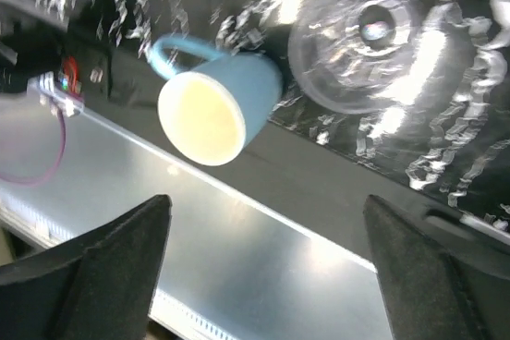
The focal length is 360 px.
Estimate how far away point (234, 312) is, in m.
0.618
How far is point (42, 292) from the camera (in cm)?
6.7
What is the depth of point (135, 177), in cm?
55.0
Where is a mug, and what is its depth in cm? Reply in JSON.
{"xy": [216, 105], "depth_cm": 28.7}
